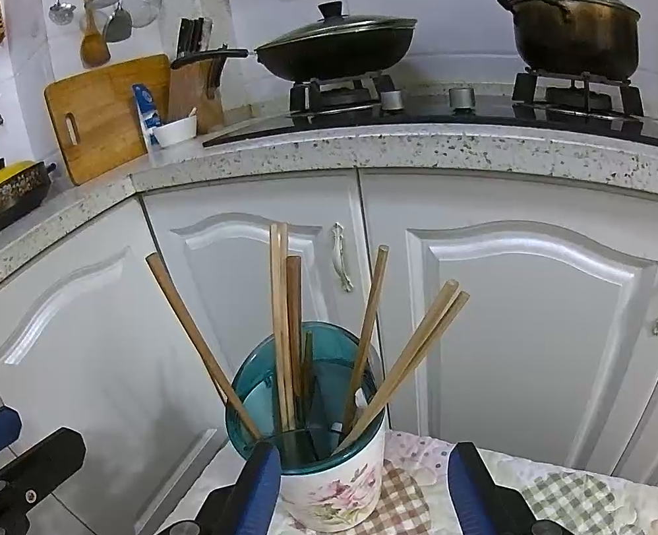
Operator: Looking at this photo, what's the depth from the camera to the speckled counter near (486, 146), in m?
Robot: The camera is 0.402 m from the speckled counter near (486, 146).
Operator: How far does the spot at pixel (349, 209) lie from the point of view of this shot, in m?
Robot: About 0.546 m.
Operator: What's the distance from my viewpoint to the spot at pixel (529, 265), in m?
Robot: About 0.463 m from the camera.
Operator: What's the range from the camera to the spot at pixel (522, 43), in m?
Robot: Looks like 0.558 m.
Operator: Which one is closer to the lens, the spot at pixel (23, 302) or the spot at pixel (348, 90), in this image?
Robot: Going with the spot at pixel (23, 302).
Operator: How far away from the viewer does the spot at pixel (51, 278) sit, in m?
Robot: I'd estimate 0.569 m.
